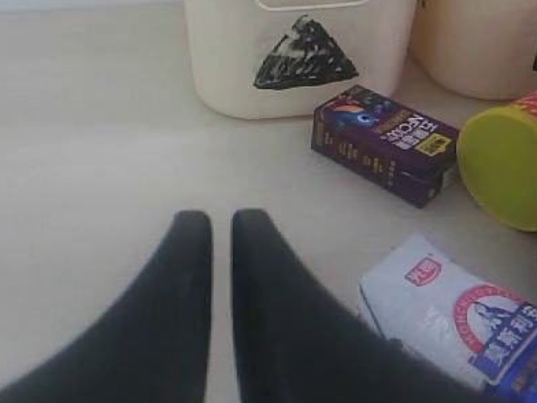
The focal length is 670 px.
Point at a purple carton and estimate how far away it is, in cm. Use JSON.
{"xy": [395, 145], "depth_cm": 39.9}
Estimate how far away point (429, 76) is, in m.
0.522
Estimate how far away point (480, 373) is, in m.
0.248
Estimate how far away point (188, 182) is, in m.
0.427
